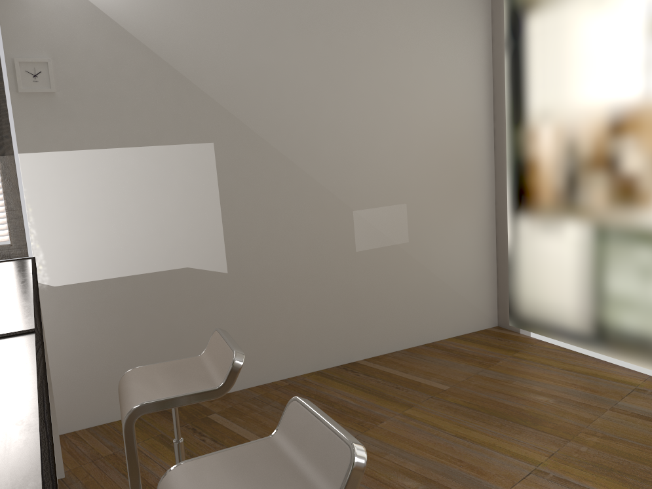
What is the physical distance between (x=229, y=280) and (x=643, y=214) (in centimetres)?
265

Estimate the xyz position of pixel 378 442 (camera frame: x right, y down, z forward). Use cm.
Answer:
(28, 105, 310)

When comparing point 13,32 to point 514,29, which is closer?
point 13,32

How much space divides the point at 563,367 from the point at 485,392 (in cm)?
70

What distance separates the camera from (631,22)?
3.51m

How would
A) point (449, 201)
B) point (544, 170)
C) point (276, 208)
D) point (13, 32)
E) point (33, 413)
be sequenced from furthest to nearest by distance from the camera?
point (449, 201) → point (544, 170) → point (276, 208) → point (13, 32) → point (33, 413)

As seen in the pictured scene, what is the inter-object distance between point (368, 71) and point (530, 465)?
272 cm

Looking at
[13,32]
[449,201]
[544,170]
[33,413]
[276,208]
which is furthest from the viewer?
[449,201]

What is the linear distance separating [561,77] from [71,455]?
3.89 metres

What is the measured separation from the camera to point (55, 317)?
336cm

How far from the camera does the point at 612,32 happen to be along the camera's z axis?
11.9 ft

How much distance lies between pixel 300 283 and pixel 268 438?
7.85ft

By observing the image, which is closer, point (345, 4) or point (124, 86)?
point (124, 86)

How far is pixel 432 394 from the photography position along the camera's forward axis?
3.66m

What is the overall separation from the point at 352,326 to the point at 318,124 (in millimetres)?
1480

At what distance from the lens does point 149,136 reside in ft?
11.4

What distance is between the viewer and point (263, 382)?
4.00 metres

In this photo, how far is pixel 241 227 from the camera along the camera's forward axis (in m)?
3.81

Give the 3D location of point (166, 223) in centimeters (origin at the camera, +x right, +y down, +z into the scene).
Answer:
(-98, -13, 358)

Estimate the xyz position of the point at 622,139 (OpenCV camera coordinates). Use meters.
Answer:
(1.88, -0.66, 3.66)

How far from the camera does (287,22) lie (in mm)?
3798

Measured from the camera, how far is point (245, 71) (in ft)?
12.2
